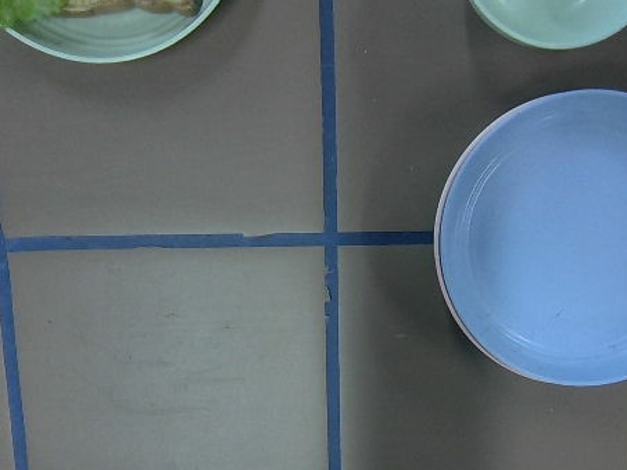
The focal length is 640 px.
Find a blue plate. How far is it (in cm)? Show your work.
Pixel: (587, 230)
Edge pixels: (586, 90), (586, 384)
Size in pixels = 384 - 90 = 294 px
Physical size ~ 20.5 cm
Depth = focal length * physical size / size in pixels = 640 * 20.5 / 294 = 44.6 cm
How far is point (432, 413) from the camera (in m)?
0.502
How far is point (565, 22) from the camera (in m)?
0.437
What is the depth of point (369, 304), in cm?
48.6
